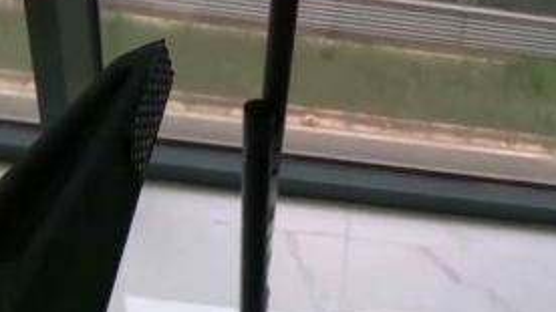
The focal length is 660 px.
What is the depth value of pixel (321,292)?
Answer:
118 cm
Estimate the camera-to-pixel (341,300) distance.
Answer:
117 cm
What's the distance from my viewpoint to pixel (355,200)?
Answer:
133 cm
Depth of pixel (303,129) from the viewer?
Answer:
134 cm
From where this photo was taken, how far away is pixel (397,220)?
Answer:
130 cm
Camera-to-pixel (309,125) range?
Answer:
134 cm
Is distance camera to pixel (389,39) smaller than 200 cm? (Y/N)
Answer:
Y
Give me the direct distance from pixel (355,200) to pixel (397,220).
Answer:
9 cm
